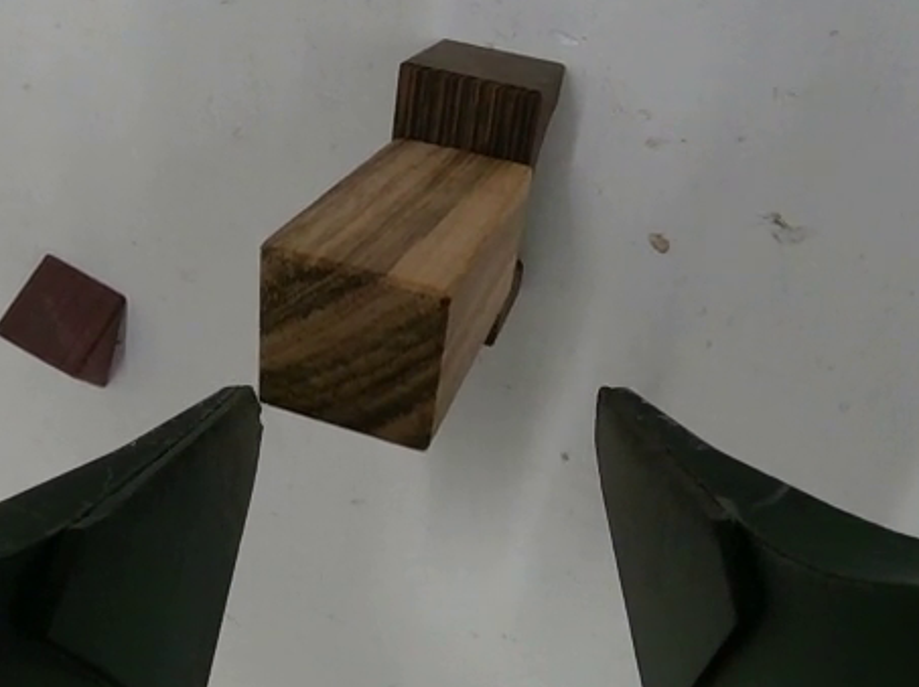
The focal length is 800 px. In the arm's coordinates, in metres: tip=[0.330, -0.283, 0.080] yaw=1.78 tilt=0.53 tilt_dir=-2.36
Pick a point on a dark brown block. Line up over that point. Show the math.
Dark brown block: pixel (471, 98)
Going straight down, the gripper lands at: (488, 302)
Gap right in the image ≈ -0.001 m
Gap up in the image ≈ 0.050 m
Image right, in the arm's axes = (cos(yaw), sin(yaw)) = (cos(1.78), sin(1.78)) = (-0.208, 0.978)
Image up, in the arm's axes = (-sin(yaw), cos(yaw)) = (-0.978, -0.208)
Move = gap right × image right + gap up × image up = -0.001 × (-0.208, 0.978) + 0.050 × (-0.978, -0.208) = (-0.049, -0.011) m
Target = tip + move = (0.330, -0.283) + (-0.049, -0.011) = (0.281, -0.294) m
Distance to move = √((-0.049)² + (-0.011)²) = 0.050 m
Lined up already (within 0.02 m)? 0.050 ≥ 0.02, so no
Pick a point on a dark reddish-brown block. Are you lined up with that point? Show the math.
Dark reddish-brown block: pixel (65, 317)
Going straight down, the gripper lands at: (488, 302)
Gap right in the image ≈ -0.136 m
Gap up in the image ≈ -0.025 m
Image right, in the arm's axes = (cos(yaw), sin(yaw)) = (cos(1.78), sin(1.78)) = (-0.208, 0.978)
Image up, in the arm's axes = (-sin(yaw), cos(yaw)) = (-0.978, -0.208)
Move = gap right × image right + gap up × image up = -0.136 × (-0.208, 0.978) + (-0.025) × (-0.978, -0.208) = (0.053, -0.128) m
Target = tip + move = (0.330, -0.283) + (0.053, -0.128) = (0.383, -0.411) m
Distance to move = √(0.053² + (-0.128)²) = 0.139 m
Lined up (within 0.02 m)? 0.139 ≥ 0.02, so no
